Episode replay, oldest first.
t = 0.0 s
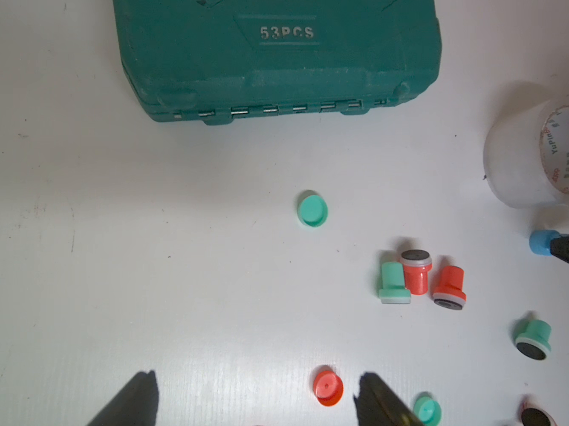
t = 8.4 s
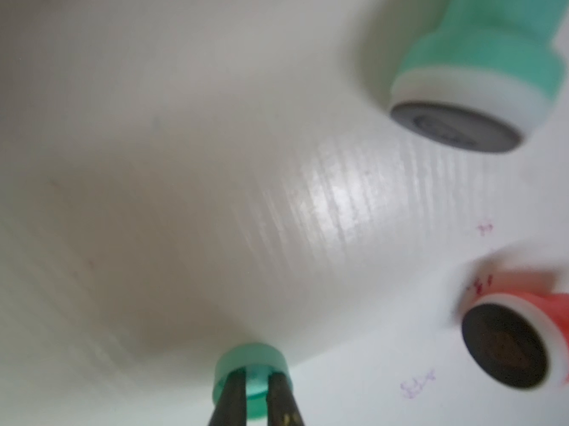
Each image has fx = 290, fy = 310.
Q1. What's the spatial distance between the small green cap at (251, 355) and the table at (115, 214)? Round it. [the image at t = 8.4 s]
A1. Roughly 6 centimeters in a straight line.

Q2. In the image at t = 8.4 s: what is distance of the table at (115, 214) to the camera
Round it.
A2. About 7 centimeters from the camera.

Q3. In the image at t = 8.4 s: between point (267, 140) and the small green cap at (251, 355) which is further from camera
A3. the small green cap at (251, 355)

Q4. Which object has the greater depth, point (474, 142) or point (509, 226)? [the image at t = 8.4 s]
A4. Farther: point (509, 226)

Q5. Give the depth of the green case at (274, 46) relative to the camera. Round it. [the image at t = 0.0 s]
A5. Depth: 20 centimeters.

